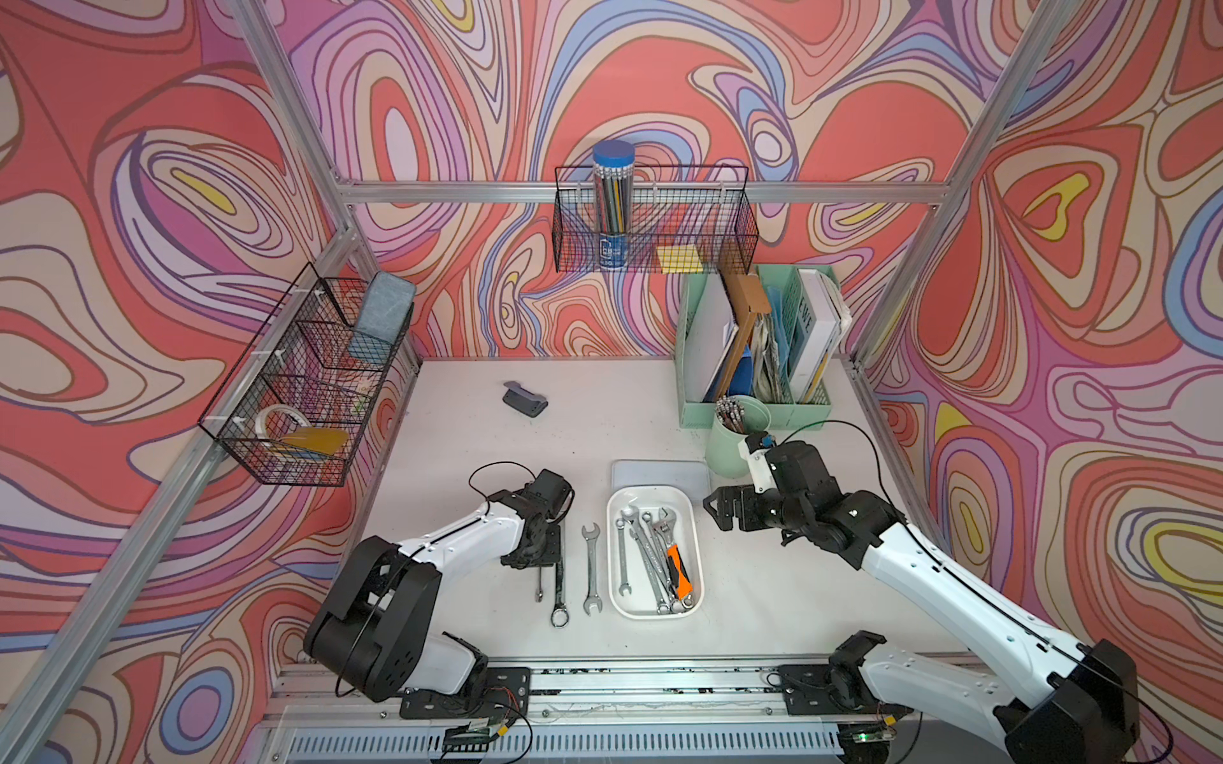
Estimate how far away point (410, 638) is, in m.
0.438
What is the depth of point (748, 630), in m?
0.823
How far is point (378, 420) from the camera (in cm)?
109.3
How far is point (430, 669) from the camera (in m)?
0.553
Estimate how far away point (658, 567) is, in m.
0.873
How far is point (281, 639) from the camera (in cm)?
77.9
